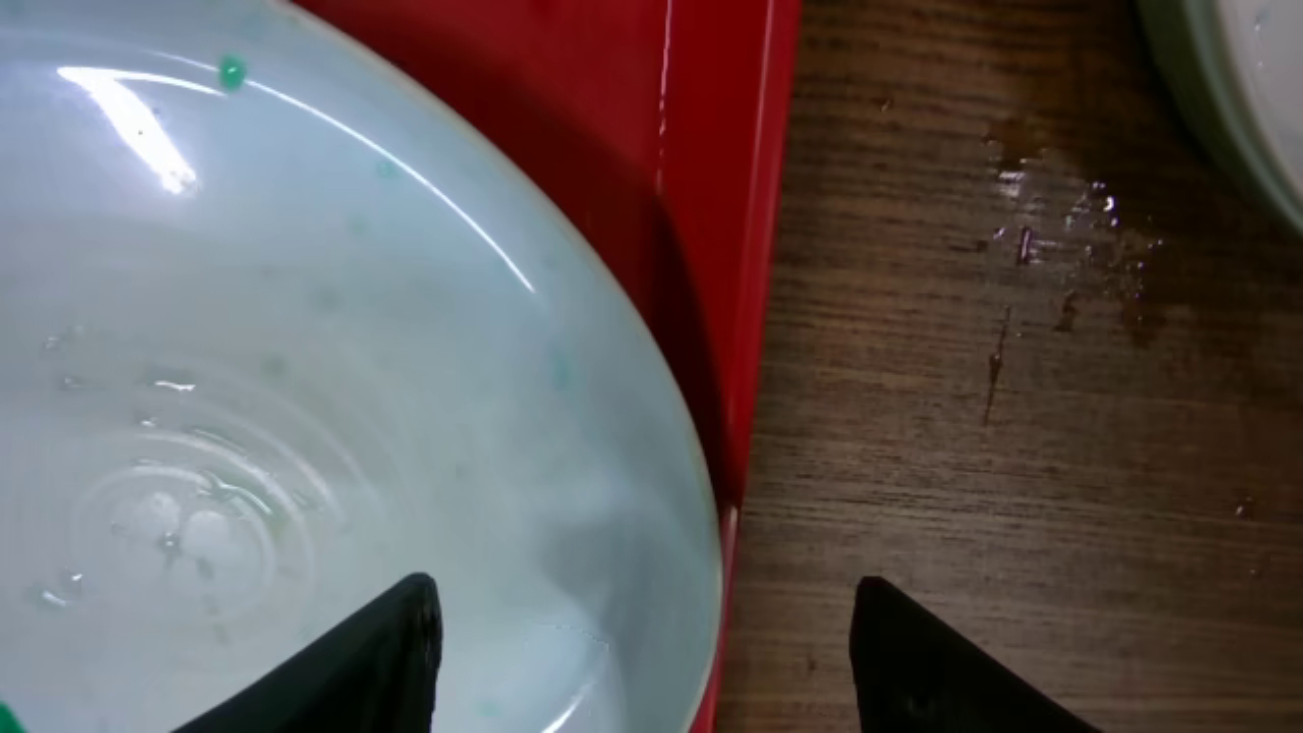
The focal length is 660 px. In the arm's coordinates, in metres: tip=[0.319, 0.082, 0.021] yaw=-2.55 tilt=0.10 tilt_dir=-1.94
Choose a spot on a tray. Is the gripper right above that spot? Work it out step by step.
Tray: at (626, 92)
Where the gripper would land: (636, 532)
Error right in the picture: about -0.001 m
Error up in the picture: about 0.069 m
Picture right, in the arm's axes = (cos(yaw), sin(yaw)) = (cos(-2.55), sin(-2.55)) = (-0.830, -0.558)
Picture up, in the arm's axes = (-sin(yaw), cos(yaw)) = (0.558, -0.830)
Move = error right * picture right + error up * picture up = -0.001 * (-0.830, -0.558) + 0.069 * (0.558, -0.830) = (0.039, -0.057) m
Goal = tip + move = (0.319, 0.082) + (0.039, -0.057) = (0.358, 0.025) m
Distance to move = sqrt(0.039^2 + (-0.057)^2) = 0.069 m
Lined up (within 0.02 m)? 0.069 >= 0.02, so no
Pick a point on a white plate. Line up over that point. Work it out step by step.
White plate: at (341, 396)
Where the gripper would land: (636, 532)
Error right in the picture: about -0.048 m
Error up in the picture: about 0.022 m
Picture right, in the arm's axes = (cos(yaw), sin(yaw)) = (cos(-2.55), sin(-2.55)) = (-0.830, -0.558)
Picture up, in the arm's axes = (-sin(yaw), cos(yaw)) = (0.558, -0.830)
Move = error right * picture right + error up * picture up = -0.048 * (-0.830, -0.558) + 0.022 * (0.558, -0.830) = (0.052, 0.009) m
Goal = tip + move = (0.319, 0.082) + (0.052, 0.009) = (0.371, 0.091) m
Distance to move = sqrt(0.052^2 + 0.009^2) = 0.053 m
Lined up to begin with (within 0.02 m)? 0.053 >= 0.02, so no
